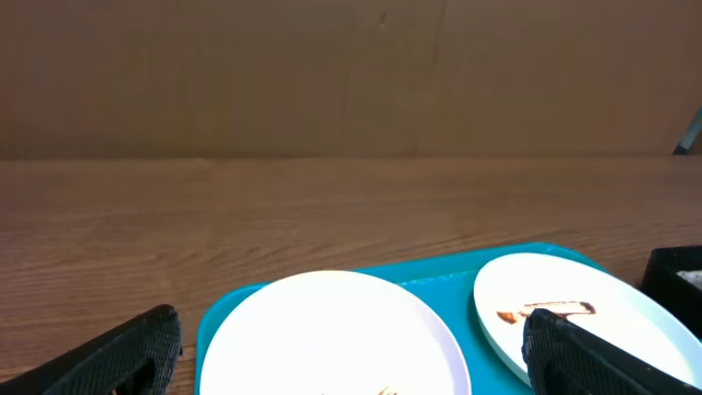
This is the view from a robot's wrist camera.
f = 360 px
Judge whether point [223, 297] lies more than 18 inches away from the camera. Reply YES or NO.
NO
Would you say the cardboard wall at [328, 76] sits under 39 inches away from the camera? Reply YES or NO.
YES
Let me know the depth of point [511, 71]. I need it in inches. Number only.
24.7
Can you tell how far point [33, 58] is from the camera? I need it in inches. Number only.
18.3
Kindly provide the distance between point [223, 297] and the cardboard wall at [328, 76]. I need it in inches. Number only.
15.0
